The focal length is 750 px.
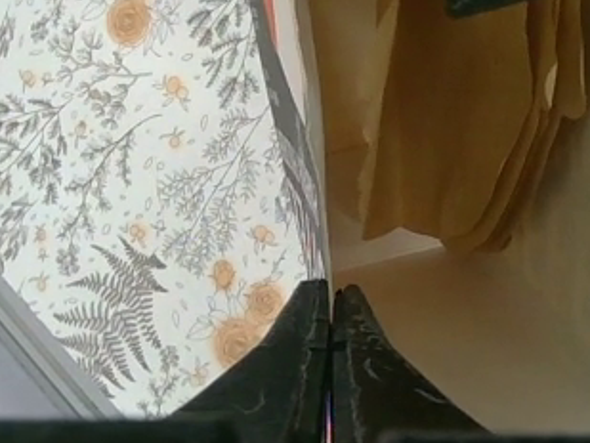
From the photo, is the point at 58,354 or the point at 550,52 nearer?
the point at 550,52

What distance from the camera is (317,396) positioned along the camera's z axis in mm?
89

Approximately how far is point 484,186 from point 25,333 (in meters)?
0.580

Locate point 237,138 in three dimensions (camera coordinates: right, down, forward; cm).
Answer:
(-4.1, -6.1, 54.8)

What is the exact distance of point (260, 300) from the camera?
1.808 feet

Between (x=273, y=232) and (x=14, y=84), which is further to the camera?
(x=14, y=84)

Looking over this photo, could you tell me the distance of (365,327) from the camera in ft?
0.375

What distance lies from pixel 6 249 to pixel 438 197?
0.558 metres

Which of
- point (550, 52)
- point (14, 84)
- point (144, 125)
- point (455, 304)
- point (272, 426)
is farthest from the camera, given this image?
point (14, 84)

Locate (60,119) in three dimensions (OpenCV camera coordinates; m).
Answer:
(-0.190, -0.083, 0.613)

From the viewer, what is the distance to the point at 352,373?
0.095 metres

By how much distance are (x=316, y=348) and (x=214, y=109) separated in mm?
465

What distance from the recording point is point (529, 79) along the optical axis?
0.461 feet

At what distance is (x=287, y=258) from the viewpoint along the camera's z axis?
0.540 m

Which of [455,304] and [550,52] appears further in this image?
[455,304]

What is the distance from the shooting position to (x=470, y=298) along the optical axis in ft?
0.560

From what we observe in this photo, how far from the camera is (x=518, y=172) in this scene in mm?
152

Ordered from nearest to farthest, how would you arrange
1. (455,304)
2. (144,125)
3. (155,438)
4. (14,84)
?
(155,438) → (455,304) → (144,125) → (14,84)

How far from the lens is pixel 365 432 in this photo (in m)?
0.075

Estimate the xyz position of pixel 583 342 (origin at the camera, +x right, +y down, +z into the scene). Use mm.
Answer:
(58, 25, 148)

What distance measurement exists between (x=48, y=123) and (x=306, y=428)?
58.6 cm

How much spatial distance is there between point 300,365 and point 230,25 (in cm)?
47.7

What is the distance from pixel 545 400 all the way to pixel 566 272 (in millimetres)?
27
